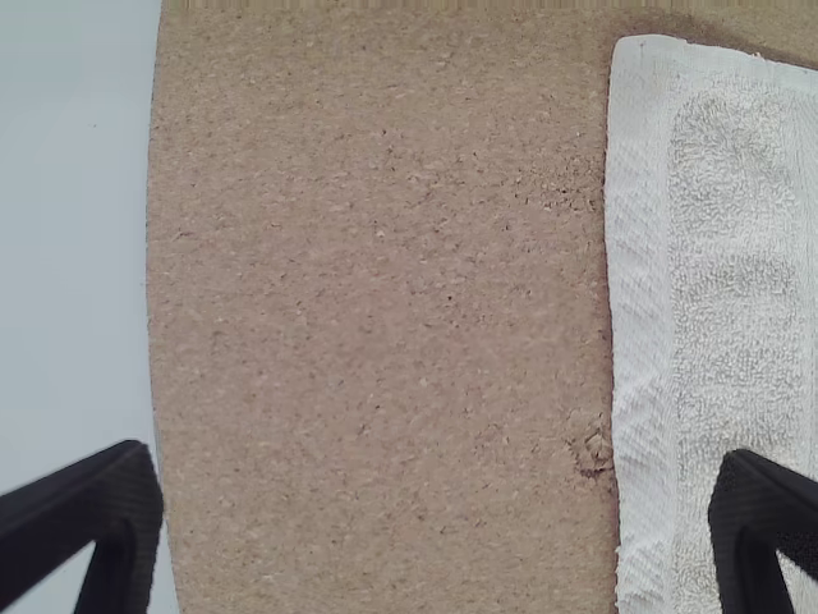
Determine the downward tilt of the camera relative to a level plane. 89 degrees
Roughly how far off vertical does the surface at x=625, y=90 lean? 90 degrees
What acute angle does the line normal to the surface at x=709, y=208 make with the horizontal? 89 degrees
